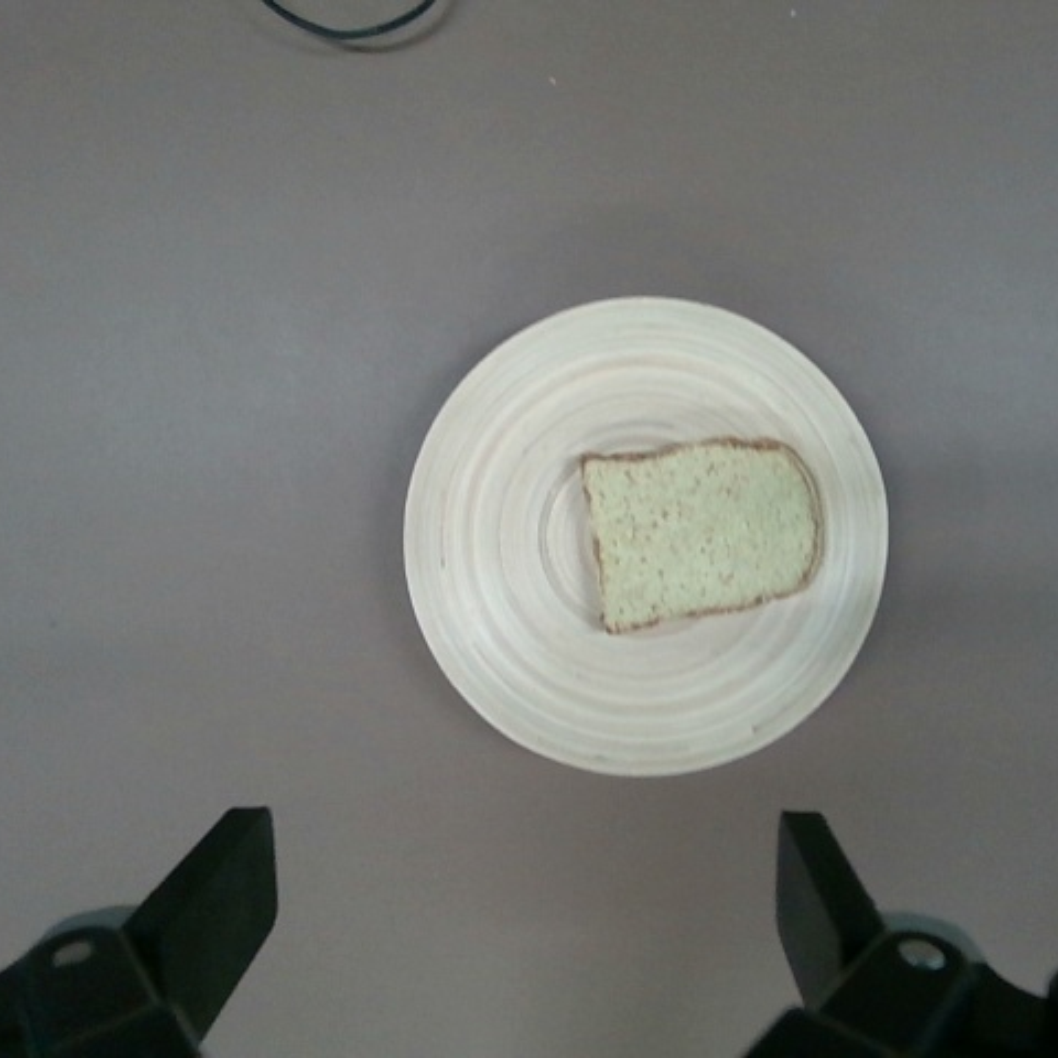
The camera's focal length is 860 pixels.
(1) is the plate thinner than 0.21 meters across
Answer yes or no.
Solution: No
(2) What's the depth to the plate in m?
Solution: Approximately 0.538 meters
